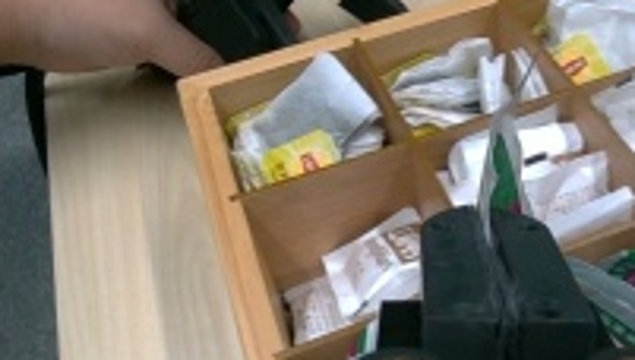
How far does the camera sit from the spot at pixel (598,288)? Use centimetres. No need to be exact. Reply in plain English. Measured from the camera, the spot at pixel (598,288) is 19cm away.
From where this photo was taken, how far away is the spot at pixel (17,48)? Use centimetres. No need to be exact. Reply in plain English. Relative to the camera, the spot at pixel (17,48) sits at a depth of 37cm.
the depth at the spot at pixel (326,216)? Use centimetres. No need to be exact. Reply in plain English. The depth of the spot at pixel (326,216) is 28cm.
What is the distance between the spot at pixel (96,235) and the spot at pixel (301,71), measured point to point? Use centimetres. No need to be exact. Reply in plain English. The distance separating the spot at pixel (96,235) and the spot at pixel (301,71) is roughly 14cm.
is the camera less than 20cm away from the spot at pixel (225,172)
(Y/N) N
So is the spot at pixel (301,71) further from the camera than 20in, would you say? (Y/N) N
